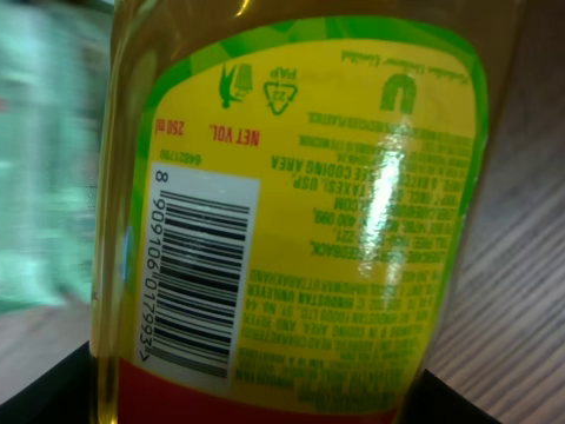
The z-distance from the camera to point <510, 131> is 170 mm.
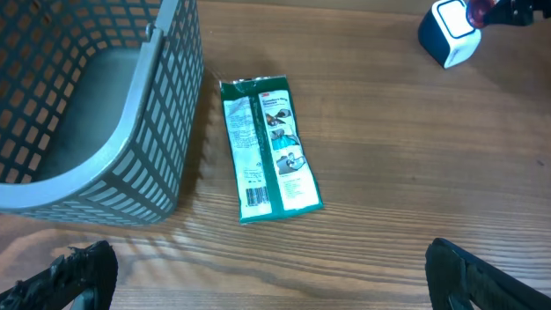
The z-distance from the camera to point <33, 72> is 458 mm.
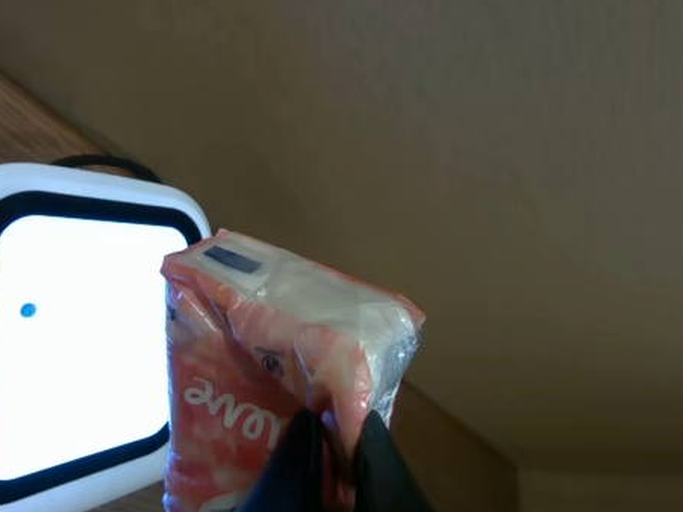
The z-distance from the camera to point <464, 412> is 507 mm.
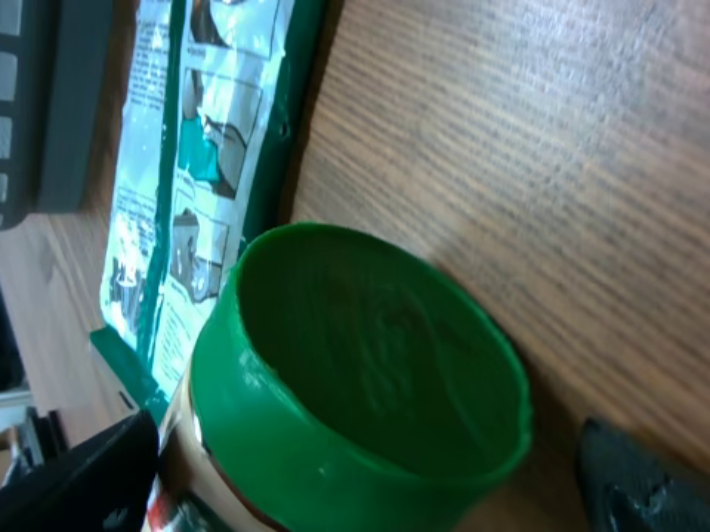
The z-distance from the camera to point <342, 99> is 153 mm.
